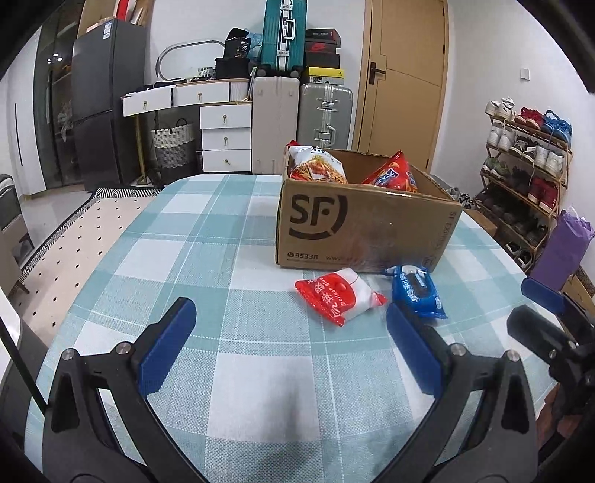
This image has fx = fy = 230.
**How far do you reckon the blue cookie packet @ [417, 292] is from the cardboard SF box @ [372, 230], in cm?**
9.8 centimetres

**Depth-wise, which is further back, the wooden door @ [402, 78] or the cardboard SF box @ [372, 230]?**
The wooden door

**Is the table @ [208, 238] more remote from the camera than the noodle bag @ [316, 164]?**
Yes

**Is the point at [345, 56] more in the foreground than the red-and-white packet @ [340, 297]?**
No

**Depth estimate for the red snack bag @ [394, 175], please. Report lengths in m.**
0.336 metres

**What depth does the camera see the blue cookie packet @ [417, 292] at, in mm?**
249 millimetres

